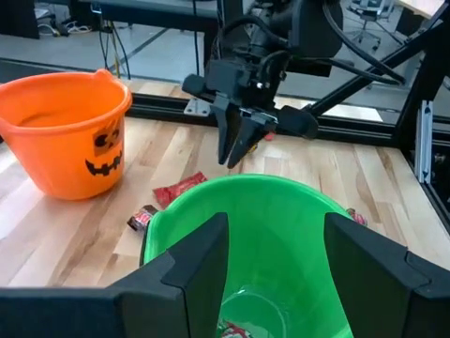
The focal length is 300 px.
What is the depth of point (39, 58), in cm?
297.8
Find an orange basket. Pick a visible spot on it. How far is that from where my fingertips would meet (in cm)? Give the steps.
Where the fingertips would meet: at (278, 225), depth ≈ 11.0 cm
Orange basket: at (54, 113), depth ≈ 44.2 cm
Forward = object depth − fingertip depth = 44.2 − 11.0 = 33.2 cm
Right of the fingertips ≈ -29.7 cm
Down from the fingertips ≈ -10.5 cm
Total distance = √(forward² + right² + down²) = √(33.2² + (-29.7)² + (-10.5)²) = 45.8 cm
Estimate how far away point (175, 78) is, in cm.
291.2
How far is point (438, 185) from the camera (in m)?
0.65
